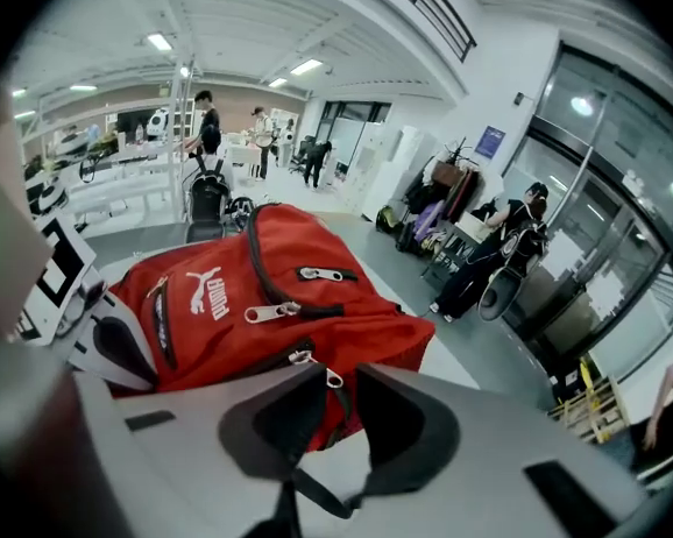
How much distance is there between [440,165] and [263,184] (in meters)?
3.202

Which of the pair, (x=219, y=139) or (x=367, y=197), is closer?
(x=219, y=139)

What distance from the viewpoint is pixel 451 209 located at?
1.951 meters

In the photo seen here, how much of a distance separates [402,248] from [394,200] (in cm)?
82.6

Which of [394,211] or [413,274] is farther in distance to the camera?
[394,211]

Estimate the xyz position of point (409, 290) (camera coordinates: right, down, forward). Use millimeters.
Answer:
(784, 230, 1794)

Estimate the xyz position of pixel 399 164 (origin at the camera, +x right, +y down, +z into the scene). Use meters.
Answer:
(0.972, -1.628, 2.420)

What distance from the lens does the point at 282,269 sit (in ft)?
0.660

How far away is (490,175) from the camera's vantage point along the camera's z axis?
159.5 centimetres

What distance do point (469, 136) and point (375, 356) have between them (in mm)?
3126

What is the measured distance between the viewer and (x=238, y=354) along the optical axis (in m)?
0.139

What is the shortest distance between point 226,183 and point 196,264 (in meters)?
1.549

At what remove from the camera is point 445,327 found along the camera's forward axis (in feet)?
4.926

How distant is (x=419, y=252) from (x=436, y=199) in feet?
2.502

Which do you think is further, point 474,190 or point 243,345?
point 474,190

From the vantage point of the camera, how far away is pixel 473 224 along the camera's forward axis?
149.4 centimetres

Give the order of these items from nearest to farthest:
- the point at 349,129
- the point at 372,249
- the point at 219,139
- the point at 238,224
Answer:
1. the point at 219,139
2. the point at 238,224
3. the point at 372,249
4. the point at 349,129

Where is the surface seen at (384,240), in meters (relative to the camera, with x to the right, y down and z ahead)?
(0.700, -0.418, 2.482)

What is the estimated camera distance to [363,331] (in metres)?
0.174

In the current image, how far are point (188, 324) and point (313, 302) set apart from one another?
153 millimetres

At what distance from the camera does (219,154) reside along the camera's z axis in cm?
125.4

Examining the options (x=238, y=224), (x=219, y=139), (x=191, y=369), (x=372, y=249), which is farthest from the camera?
(x=372, y=249)

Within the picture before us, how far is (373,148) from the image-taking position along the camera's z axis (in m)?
2.712
